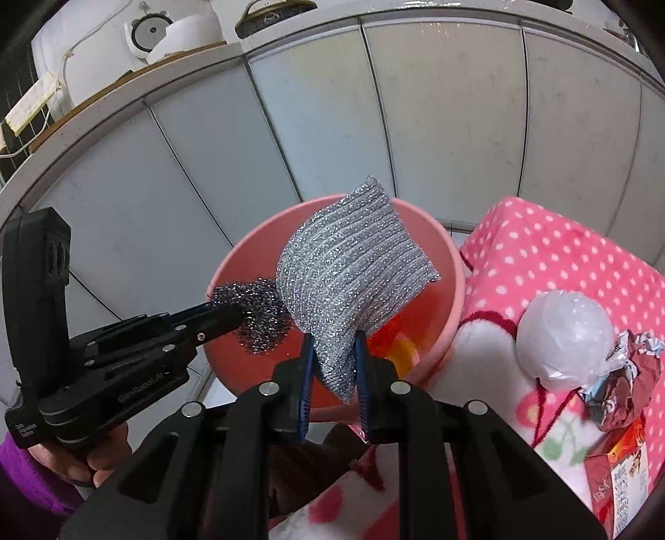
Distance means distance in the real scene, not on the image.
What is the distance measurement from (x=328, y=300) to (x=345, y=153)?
0.738 meters

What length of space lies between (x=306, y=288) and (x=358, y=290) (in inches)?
0.99

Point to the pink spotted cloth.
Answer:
(561, 257)

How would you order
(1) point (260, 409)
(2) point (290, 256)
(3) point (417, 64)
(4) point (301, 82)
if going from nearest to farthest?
(1) point (260, 409) < (2) point (290, 256) < (3) point (417, 64) < (4) point (301, 82)

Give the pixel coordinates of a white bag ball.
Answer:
(565, 336)

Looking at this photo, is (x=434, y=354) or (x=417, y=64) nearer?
(x=434, y=354)

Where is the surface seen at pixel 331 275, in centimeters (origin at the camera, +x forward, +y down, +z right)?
(11.6, 0.1, -0.1)

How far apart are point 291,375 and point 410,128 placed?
703 millimetres

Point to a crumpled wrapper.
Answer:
(623,377)

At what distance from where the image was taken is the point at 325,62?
20.13 inches

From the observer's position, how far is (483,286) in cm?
15.8

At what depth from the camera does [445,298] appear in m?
0.179

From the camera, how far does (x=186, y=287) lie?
23.03 inches

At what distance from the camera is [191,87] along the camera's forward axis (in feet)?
1.455

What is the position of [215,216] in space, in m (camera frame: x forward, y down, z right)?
(0.633, -0.156, -0.321)

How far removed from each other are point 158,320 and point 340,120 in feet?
2.329

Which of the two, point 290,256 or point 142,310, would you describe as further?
point 142,310

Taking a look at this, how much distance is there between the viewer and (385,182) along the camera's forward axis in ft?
2.533

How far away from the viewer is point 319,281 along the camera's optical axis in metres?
0.118

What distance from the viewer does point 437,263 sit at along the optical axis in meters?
0.199
